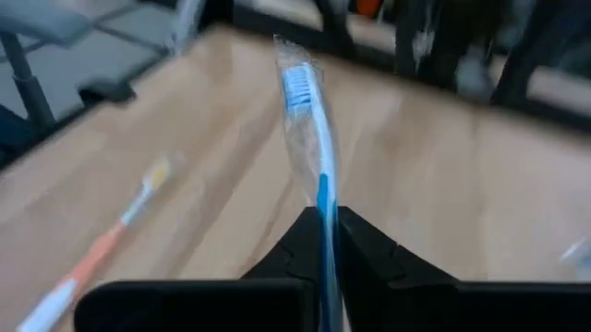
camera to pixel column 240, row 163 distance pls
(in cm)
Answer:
29.5 cm
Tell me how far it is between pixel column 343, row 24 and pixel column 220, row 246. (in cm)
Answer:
35.8 cm
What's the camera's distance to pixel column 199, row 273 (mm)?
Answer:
219 mm
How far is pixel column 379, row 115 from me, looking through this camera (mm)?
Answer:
377 mm
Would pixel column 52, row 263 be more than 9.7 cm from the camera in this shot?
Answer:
yes
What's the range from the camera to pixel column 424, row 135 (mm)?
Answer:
363 mm
